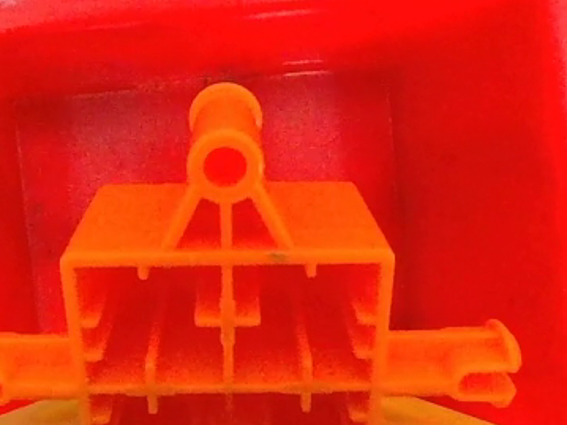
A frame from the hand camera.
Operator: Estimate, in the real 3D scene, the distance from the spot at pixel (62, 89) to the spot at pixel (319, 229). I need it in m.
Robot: Close to 0.09 m.
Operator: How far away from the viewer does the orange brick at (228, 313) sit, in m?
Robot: 0.07 m or so.
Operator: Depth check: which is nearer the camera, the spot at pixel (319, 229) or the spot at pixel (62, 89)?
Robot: the spot at pixel (319, 229)
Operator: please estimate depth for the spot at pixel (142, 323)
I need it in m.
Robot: Close to 0.07 m.
